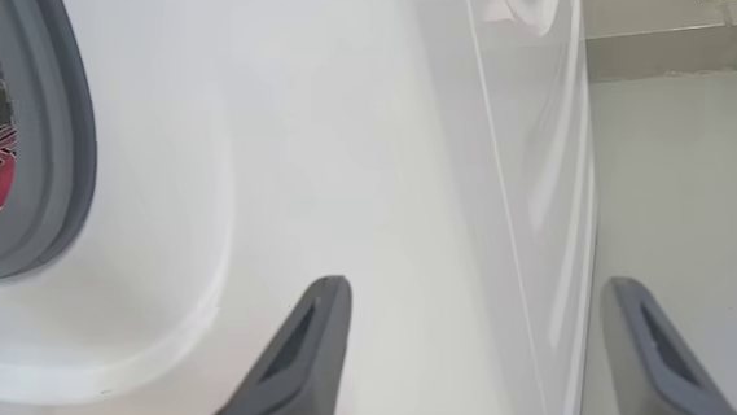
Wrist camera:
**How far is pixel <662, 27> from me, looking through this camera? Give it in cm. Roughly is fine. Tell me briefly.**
Estimated at 83 centimeters.

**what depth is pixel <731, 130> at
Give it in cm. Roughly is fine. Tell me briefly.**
About 74 centimeters from the camera.

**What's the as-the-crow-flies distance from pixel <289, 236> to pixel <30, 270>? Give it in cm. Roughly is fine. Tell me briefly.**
Looks like 18 centimeters.

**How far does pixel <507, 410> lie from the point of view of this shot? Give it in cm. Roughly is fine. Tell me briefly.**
26 centimeters.

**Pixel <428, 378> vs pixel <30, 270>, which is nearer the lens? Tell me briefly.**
That's pixel <428, 378>.

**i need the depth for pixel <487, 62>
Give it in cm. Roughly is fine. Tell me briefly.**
It's roughly 22 centimeters from the lens.

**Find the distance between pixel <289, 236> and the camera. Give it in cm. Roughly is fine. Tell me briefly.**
About 23 centimeters.

